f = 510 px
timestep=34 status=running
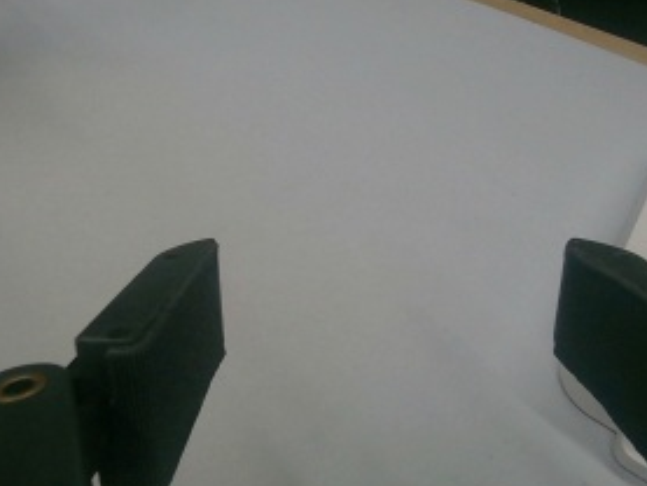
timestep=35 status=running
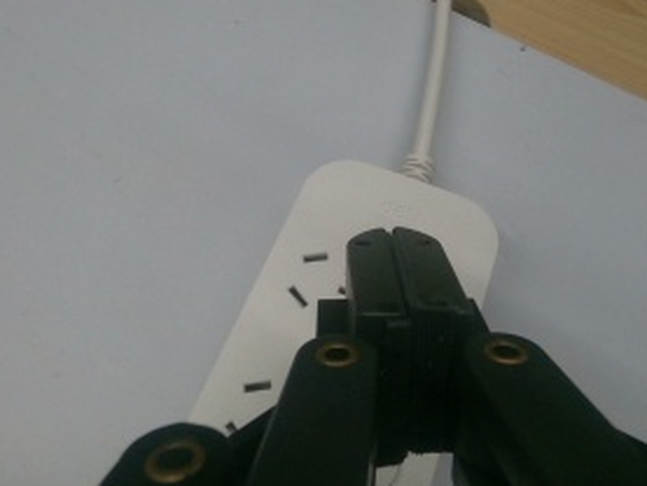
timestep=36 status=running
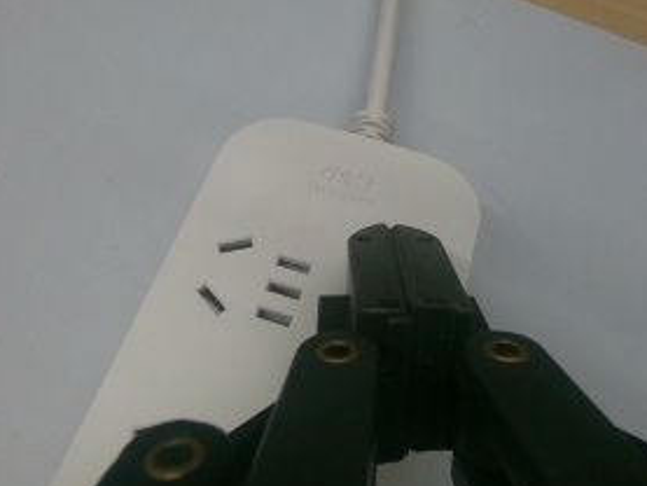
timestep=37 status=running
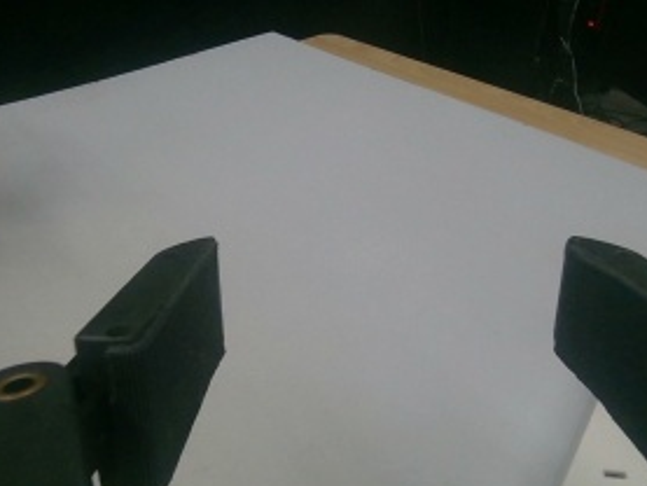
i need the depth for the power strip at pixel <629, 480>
~17.6 cm
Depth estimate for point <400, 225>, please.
~34.9 cm
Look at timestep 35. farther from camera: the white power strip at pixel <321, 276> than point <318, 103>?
no
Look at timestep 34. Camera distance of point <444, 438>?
~16.6 cm
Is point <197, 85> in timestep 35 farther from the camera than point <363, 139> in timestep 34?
no
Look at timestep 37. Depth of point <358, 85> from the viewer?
~54.3 cm
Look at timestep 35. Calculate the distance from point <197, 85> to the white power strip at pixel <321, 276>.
~12.0 cm
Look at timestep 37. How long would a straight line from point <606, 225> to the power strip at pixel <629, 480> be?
~20.8 cm
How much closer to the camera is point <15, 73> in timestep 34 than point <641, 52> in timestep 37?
114.9 cm
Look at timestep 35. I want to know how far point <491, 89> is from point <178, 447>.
~21.2 cm
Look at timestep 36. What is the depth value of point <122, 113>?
~17.2 cm
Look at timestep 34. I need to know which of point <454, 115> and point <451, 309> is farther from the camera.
point <454, 115>
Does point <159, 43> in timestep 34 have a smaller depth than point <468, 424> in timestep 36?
no
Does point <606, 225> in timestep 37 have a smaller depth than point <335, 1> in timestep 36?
no
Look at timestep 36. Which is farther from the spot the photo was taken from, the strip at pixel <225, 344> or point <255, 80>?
point <255, 80>
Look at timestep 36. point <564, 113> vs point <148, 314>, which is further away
point <564, 113>
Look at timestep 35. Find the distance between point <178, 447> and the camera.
~5.9 cm
